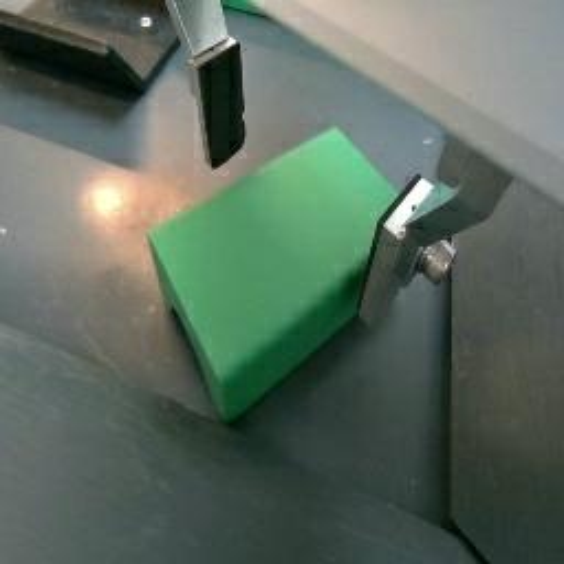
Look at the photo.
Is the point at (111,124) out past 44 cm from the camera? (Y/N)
N
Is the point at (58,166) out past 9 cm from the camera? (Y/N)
Y
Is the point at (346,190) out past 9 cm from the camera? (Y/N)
Y
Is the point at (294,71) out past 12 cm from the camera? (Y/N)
Y
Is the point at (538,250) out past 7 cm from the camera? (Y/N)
Y
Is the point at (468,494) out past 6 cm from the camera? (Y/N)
Y
